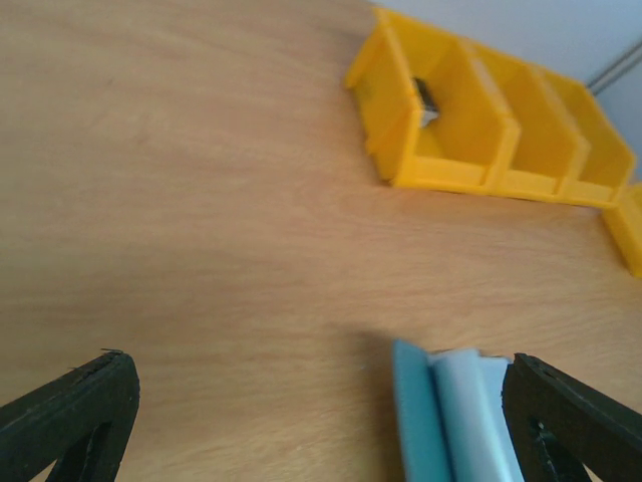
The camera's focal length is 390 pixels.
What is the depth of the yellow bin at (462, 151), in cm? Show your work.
Physical size ~ 18.4 cm
Opposite edges: (345, 79), (515, 146)
Size in pixels = sqrt((515 - 345)**2 + (146 - 79)**2) = 183 px
Distance = focal length * physical size / size in pixels = 390 * 18.4 / 183 = 39.2 cm
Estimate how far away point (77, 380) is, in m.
0.08
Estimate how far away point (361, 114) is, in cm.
40.5
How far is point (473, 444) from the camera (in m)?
0.23
